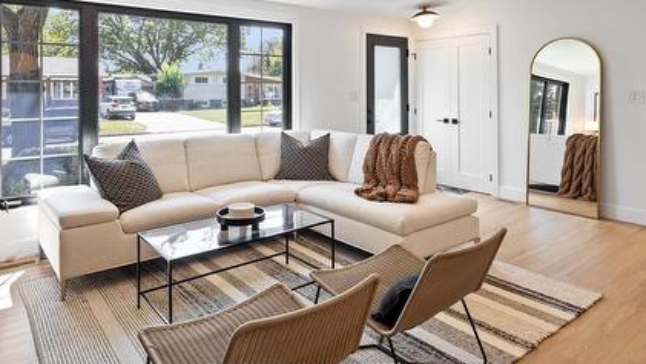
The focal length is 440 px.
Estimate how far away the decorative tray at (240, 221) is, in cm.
270.3
